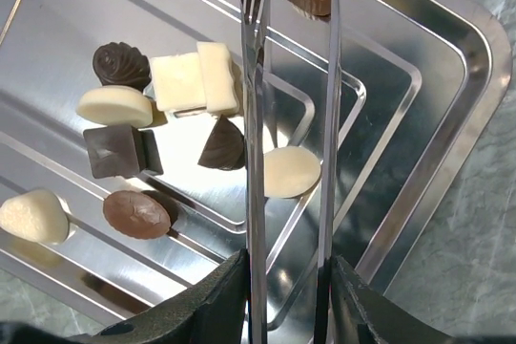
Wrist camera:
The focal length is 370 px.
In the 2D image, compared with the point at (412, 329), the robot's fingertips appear higher.
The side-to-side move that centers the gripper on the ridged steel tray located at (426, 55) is 7.4 cm right.
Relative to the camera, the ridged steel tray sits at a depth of 21.0 cm.
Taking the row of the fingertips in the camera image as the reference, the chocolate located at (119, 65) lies above it.
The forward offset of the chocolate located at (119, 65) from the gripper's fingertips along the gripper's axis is 10.5 cm.
